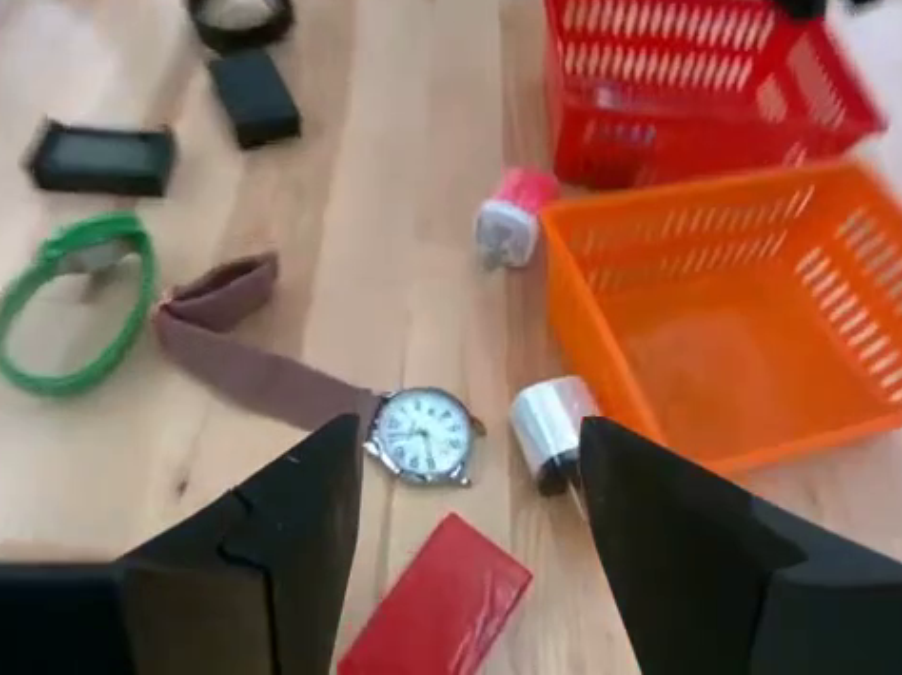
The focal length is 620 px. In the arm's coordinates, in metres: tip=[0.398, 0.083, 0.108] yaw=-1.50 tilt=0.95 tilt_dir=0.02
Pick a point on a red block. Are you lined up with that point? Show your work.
Red block: at (444, 590)
Going straight down, the gripper lands at: (424, 581)
Gap right in the image ≈ 0.007 m
Gap up in the image ≈ -0.003 m
Image right, in the arm's axes = (cos(yaw), sin(yaw)) = (cos(-1.50), sin(-1.50)) = (0.071, -0.997)
Image up, in the arm's axes = (-sin(yaw), cos(yaw)) = (0.997, 0.071)
Move = gap right × image right + gap up × image up = 0.007 × (0.071, -0.997) + (-0.003) × (0.997, 0.071) = (-0.002, -0.007) m
Goal = tip + move = (0.398, 0.083) + (-0.002, -0.007) = (0.396, 0.076) m
Distance to move = √((-0.002)² + (-0.007)²) = 0.007 m
Lined up (within 0.02 m)? 0.007 < 0.02, so yes
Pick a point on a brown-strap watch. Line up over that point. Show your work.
Brown-strap watch: at (419, 432)
Going straight down, the gripper lands at: (424, 581)
Gap right in the image ≈ -0.001 m
Gap up in the image ≈ 0.056 m
Image right, in the arm's axes = (cos(yaw), sin(yaw)) = (cos(-1.50), sin(-1.50)) = (0.071, -0.997)
Image up, in the arm's axes = (-sin(yaw), cos(yaw)) = (0.997, 0.071)
Move = gap right × image right + gap up × image up = -0.001 × (0.071, -0.997) + 0.056 × (0.997, 0.071) = (0.056, 0.005) m
Goal = tip + move = (0.398, 0.083) + (0.056, 0.005) = (0.454, 0.088) m
Distance to move = √(0.056² + 0.005²) = 0.056 m
Lined up to begin with (within 0.02 m)? 0.056 ≥ 0.02, so no
